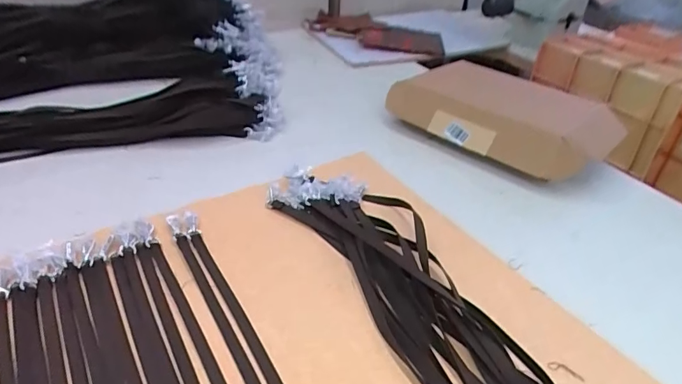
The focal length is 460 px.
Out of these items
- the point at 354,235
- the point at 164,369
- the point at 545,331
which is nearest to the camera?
the point at 164,369

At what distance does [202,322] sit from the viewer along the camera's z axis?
0.595 metres

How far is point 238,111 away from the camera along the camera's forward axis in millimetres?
982

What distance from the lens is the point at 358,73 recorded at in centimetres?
144.6

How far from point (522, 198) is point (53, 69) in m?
1.165

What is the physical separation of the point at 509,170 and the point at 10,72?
1232 mm

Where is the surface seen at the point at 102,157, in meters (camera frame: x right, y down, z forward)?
(-0.479, -0.068, 0.929)

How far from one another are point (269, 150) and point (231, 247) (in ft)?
1.186

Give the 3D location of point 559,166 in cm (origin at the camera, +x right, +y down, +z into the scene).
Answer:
(41.2, -4.9, 87.0)

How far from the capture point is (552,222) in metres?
0.903

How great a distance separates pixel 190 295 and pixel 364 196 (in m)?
0.348

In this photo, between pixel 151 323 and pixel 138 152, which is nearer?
pixel 151 323

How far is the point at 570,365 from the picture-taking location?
0.570 metres

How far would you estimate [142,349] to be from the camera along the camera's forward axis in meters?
0.561

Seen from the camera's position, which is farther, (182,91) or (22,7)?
(22,7)

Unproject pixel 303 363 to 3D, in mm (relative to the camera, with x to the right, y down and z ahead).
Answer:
(-45, 204, 553)

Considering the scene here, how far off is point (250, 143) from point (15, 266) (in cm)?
49.4

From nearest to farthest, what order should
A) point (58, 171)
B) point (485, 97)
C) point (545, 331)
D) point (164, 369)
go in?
point (164, 369)
point (545, 331)
point (58, 171)
point (485, 97)

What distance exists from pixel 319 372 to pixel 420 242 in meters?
0.253

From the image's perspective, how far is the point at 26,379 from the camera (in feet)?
1.721

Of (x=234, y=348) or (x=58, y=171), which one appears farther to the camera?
(x=58, y=171)

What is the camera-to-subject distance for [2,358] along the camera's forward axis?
0.546 meters

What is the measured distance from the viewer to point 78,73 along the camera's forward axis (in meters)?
1.195
